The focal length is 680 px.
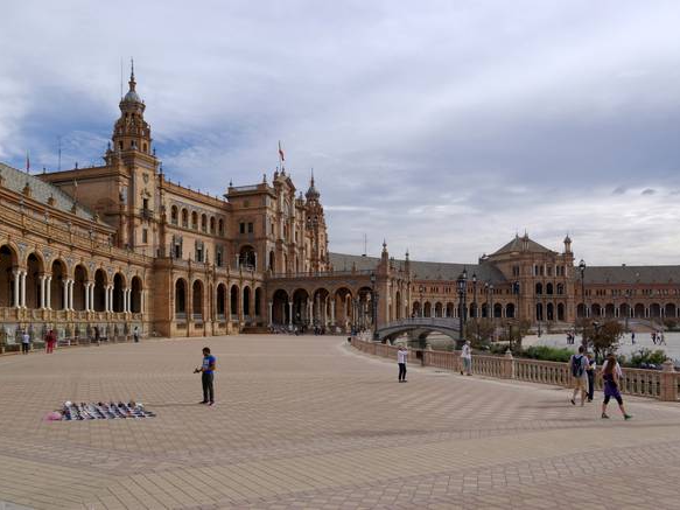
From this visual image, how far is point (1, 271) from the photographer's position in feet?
143

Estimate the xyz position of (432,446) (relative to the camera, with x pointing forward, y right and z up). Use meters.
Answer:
(11.52, 1.56, -3.24)

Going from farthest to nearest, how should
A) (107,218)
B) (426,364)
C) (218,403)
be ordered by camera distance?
(107,218) → (426,364) → (218,403)

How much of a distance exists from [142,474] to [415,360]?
1091 inches

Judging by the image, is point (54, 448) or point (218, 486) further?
point (54, 448)

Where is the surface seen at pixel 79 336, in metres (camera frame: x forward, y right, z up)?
(47.33, -18.19, -5.71)

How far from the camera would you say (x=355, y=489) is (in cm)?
863

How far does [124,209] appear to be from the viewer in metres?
70.1

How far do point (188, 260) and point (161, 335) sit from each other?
9.60 metres

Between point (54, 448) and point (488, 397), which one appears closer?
point (54, 448)

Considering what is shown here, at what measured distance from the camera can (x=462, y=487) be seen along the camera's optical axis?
347 inches

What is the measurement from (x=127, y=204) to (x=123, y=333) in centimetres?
1845

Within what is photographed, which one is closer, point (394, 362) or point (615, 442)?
point (615, 442)

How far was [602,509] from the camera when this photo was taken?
7788 mm

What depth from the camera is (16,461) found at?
9.89 meters

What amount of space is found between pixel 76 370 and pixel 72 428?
554 inches

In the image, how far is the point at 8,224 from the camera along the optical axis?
38.1 meters

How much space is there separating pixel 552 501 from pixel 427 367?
24.4 metres

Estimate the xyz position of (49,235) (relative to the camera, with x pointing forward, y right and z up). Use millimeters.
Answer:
(43917, -18855, 1285)

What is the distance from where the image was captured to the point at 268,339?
213 ft

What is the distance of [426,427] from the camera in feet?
44.5

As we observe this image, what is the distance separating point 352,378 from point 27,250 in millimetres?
25611

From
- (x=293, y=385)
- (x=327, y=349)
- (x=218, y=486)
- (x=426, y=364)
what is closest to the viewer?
(x=218, y=486)
